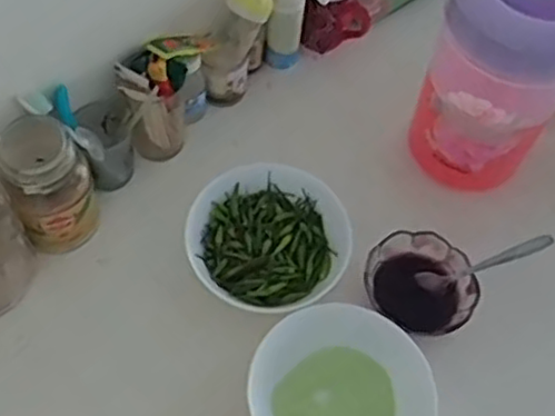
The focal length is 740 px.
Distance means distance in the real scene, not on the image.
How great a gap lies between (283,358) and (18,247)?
24.4cm

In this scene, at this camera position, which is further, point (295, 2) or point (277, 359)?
point (295, 2)

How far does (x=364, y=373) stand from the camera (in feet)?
2.020

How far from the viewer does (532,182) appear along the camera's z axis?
744 millimetres

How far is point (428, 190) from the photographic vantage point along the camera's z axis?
0.756 metres

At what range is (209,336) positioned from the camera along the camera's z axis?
0.686 meters

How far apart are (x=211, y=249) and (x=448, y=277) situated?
212mm

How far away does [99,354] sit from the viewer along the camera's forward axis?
659mm

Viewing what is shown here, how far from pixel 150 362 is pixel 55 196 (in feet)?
0.566

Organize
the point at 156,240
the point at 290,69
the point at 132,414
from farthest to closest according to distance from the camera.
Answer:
the point at 290,69 → the point at 156,240 → the point at 132,414

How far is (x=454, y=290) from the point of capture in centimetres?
66.9

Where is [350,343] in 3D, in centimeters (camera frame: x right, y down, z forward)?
(5.9, 11.1, 61.7)

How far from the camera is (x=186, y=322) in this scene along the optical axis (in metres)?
0.686

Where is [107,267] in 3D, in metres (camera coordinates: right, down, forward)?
(-0.162, 0.056, 0.691)

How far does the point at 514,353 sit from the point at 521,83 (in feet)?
0.810

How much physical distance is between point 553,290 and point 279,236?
0.272 meters

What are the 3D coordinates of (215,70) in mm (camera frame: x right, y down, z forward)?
(-64, -139, 740)

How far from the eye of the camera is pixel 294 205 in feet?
2.287

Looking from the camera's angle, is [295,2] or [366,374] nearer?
[366,374]

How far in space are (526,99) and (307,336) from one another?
0.866 ft

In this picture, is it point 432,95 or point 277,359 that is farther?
point 432,95

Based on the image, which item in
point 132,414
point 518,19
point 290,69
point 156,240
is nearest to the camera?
point 518,19

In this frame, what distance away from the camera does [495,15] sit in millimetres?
578
